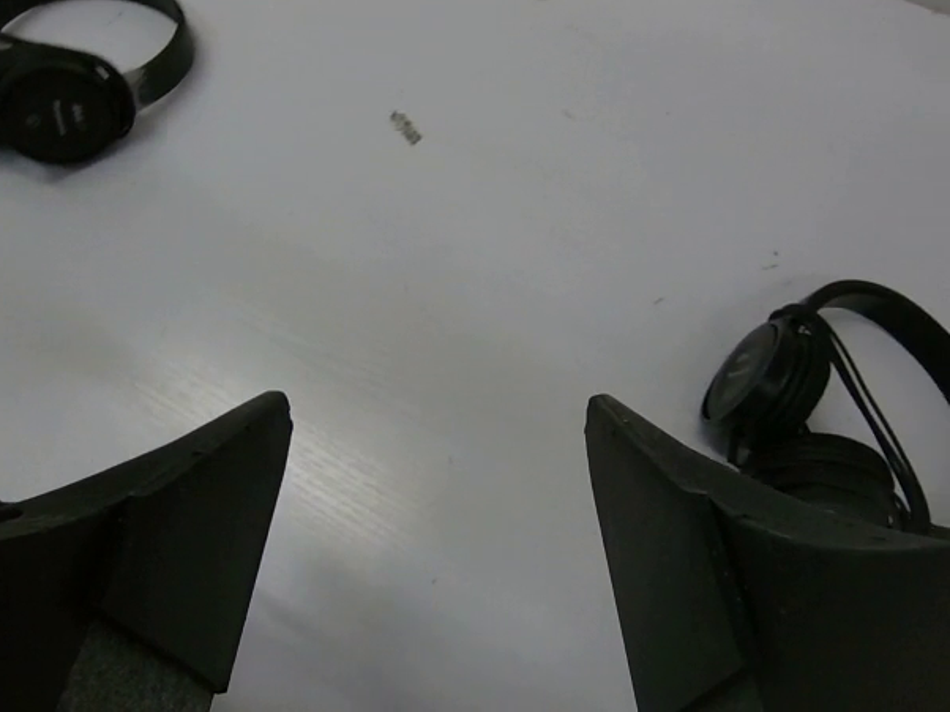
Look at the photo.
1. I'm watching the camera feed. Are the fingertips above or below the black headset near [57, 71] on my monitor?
Below
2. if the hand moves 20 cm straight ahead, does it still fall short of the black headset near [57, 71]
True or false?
True
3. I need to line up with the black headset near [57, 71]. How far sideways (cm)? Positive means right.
-23.0
